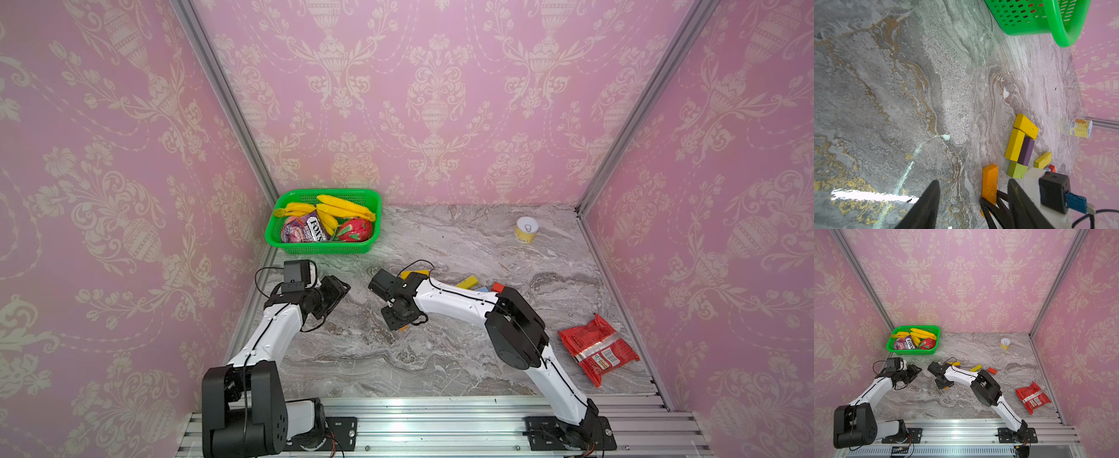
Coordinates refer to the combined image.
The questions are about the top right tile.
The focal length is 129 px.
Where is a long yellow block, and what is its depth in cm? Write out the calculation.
Location: (1015, 144)
Endpoints: (1010, 159), (1019, 130)
Span in the image = sqrt((1019 - 1010)^2 + (159 - 130)^2) = 30 px
Physical span: about 6.0 cm
Distance = focal length * physical span / span in the image = 129 * 6.0 / 30 = 25.8 cm
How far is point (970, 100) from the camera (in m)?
0.195
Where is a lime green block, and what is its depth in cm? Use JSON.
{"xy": [1017, 169], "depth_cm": 28.3}
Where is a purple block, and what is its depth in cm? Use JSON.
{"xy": [1026, 151], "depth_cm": 30.4}
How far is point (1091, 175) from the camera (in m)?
0.682
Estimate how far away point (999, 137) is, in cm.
25.2
